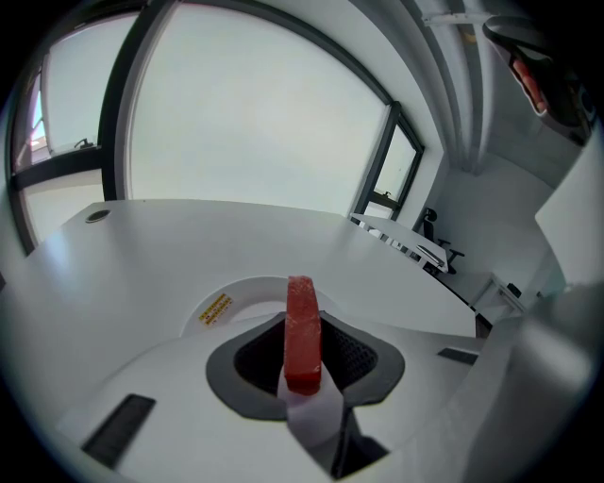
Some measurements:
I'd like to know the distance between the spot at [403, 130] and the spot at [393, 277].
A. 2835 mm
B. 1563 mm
B
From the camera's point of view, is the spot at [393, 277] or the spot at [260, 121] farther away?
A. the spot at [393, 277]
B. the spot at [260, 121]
B
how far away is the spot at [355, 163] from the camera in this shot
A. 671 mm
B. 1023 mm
B
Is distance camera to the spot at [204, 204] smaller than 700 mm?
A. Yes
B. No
A
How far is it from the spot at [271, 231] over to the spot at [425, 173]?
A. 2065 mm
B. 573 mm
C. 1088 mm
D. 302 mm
A
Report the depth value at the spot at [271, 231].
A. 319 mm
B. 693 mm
A
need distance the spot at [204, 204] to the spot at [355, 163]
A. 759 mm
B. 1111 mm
B
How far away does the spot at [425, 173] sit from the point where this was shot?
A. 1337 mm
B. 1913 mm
A
